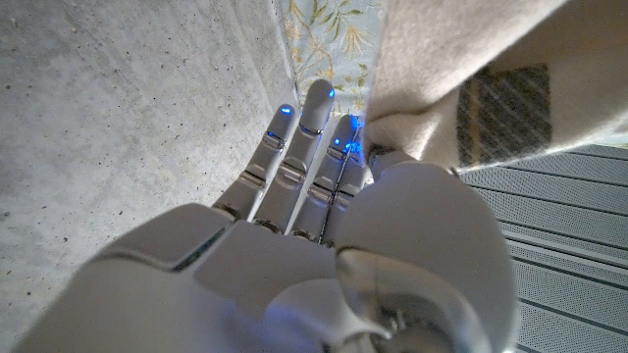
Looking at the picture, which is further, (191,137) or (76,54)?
(191,137)

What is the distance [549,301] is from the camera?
3.554ft

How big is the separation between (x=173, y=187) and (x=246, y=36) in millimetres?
465

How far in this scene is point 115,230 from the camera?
443mm

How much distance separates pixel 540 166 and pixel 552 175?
0.099 meters

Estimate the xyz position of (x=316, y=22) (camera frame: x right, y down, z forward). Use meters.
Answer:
(-0.005, -0.493, 0.718)

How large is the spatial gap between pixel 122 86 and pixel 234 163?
13.49 inches

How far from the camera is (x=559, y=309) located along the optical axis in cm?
106.1

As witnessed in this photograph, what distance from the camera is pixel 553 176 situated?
4.425 feet

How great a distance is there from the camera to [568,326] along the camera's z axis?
102.5cm

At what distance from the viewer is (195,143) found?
57.5 centimetres

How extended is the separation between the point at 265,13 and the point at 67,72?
568mm

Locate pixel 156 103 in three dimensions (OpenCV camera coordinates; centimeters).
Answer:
(-34.7, -16.0, 46.9)

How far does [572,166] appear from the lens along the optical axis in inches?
50.23

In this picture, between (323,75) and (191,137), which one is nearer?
(191,137)

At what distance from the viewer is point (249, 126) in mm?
759

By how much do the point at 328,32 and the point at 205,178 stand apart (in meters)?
0.587

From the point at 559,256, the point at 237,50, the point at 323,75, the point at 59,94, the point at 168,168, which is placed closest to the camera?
the point at 59,94

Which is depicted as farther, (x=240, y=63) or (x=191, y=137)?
(x=240, y=63)

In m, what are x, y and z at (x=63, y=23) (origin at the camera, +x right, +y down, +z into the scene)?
(-0.382, -0.223, 0.328)

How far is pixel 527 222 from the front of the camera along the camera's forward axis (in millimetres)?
1271

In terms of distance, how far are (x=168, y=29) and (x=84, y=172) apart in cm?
30.7

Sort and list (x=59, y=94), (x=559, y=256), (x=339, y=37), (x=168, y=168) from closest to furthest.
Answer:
(x=59, y=94)
(x=168, y=168)
(x=339, y=37)
(x=559, y=256)
